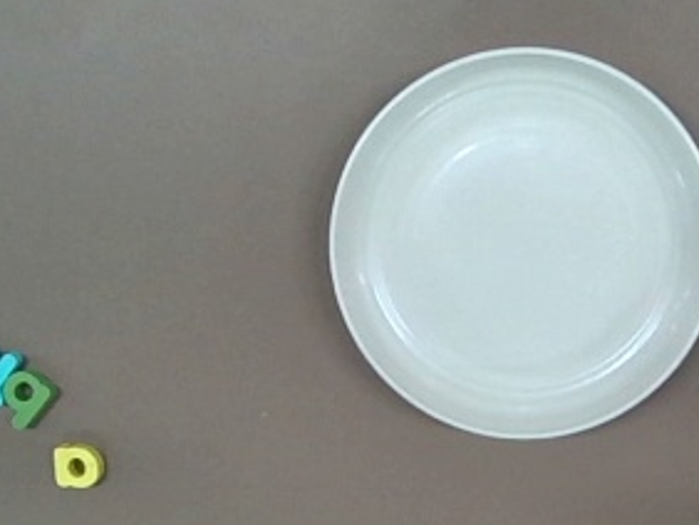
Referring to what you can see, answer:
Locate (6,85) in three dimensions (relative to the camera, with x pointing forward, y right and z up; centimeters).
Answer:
(54.7, -17.6, 9.0)

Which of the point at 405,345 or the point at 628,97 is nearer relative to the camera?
the point at 628,97

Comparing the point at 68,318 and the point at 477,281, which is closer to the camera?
the point at 477,281

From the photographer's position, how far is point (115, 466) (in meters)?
0.568

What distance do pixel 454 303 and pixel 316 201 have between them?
9.1cm

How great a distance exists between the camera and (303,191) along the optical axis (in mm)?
525

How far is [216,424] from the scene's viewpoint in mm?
553

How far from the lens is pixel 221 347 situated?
1.791 ft

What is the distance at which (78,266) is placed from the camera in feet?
1.818

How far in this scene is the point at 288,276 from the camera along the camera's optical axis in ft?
1.748

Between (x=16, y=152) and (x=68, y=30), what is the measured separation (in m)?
0.070

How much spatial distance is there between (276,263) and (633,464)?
22.5 centimetres

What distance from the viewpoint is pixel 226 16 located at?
51.9 centimetres

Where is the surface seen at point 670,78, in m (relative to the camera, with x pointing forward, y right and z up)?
(0.481, 0.163, 0.094)

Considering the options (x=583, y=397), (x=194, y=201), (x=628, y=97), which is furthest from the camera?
(x=194, y=201)

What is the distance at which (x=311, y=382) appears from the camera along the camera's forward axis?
1.768ft

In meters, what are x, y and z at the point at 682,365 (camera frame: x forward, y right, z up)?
(0.497, 0.180, -0.055)

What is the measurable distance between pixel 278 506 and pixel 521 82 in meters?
0.272

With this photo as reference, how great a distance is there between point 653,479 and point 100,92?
0.362 meters

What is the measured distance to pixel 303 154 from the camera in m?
0.522

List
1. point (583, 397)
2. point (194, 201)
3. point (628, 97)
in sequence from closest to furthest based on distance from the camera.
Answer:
point (628, 97) → point (583, 397) → point (194, 201)

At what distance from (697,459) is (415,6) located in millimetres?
284

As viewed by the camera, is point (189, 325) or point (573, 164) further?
point (189, 325)
